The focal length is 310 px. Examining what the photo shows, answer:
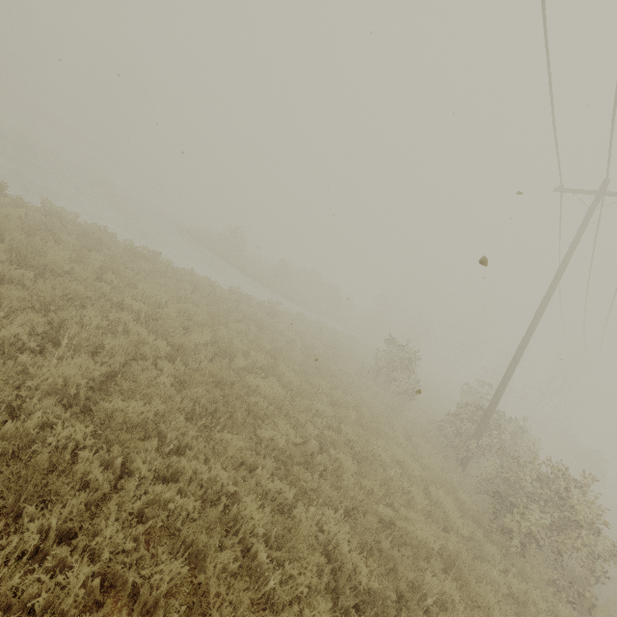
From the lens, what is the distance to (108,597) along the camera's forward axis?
309 cm

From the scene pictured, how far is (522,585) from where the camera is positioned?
6355 millimetres

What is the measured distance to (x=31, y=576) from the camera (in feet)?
8.91

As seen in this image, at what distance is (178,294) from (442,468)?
1130 centimetres

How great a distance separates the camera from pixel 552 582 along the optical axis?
26.2 feet

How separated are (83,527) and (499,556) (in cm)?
877

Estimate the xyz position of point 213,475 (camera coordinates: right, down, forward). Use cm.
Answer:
(-140, 246, 454)

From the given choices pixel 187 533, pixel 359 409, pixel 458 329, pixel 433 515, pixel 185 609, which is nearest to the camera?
pixel 185 609

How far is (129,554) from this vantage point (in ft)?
10.8

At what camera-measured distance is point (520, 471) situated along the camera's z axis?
8.72 m

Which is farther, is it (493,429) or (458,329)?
(458,329)

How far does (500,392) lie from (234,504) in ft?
36.3

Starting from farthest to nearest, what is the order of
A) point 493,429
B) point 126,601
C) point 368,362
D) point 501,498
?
point 368,362, point 493,429, point 501,498, point 126,601

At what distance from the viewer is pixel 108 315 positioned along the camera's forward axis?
23.0 ft

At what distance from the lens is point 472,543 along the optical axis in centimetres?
737

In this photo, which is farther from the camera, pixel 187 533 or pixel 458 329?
pixel 458 329

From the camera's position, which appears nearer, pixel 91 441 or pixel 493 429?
pixel 91 441

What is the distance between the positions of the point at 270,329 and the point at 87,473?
10327 millimetres

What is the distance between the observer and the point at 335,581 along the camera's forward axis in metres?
4.71

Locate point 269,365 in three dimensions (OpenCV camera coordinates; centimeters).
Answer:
(-119, 175, 941)

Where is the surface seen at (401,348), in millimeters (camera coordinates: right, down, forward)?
(4757, 2046, 15773)
